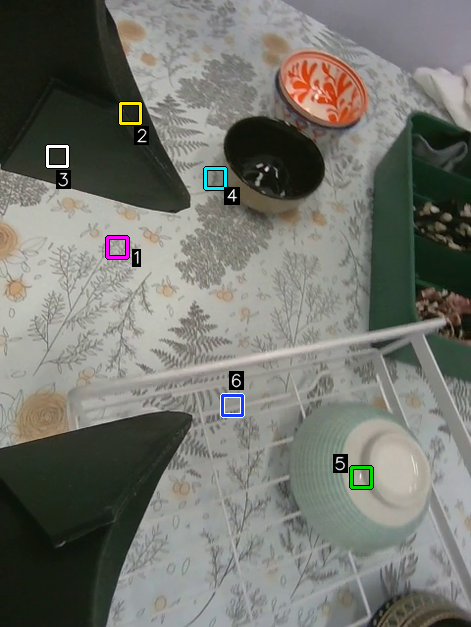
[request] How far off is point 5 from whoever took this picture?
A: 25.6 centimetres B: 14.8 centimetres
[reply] A
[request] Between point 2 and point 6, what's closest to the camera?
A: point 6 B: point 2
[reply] B
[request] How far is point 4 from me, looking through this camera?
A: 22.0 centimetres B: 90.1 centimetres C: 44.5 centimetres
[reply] C
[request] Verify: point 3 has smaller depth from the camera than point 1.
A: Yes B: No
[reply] A
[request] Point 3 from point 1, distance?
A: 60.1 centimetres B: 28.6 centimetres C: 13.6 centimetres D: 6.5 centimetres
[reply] B
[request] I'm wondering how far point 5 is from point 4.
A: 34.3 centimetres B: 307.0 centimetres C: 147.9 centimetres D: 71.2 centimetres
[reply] A
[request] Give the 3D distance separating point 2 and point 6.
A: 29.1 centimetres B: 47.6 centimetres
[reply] A
